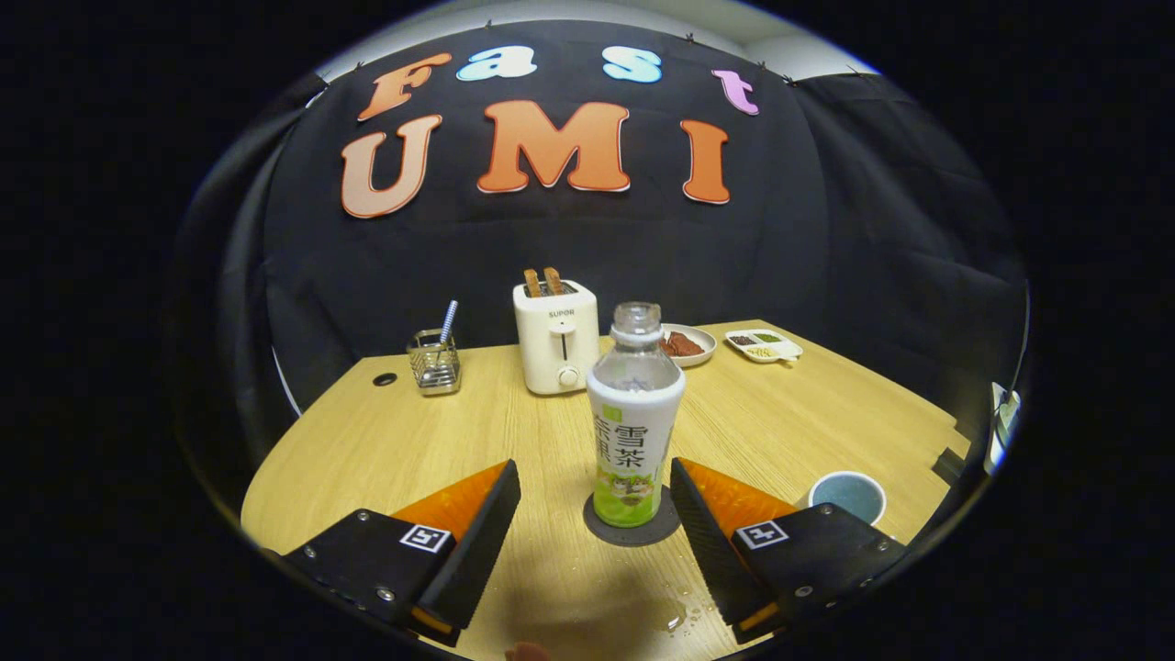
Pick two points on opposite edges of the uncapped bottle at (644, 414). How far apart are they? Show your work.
True span: about 4.7 cm
Edge pixels: (593, 414), (676, 414)
Span in the image = 676 - 593 = 83 px
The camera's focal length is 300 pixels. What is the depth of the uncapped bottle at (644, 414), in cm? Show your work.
Distance = focal length * true span / span in the image = 300 * 4.7 / 83 = 17.0 cm
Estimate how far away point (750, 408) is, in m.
0.398
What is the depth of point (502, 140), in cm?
51.9
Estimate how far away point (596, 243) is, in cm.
66.9
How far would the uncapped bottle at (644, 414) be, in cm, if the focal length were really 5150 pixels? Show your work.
Distance = focal length * true span / span in the image = 5150 * 4.7 / 83 = 291.6 cm
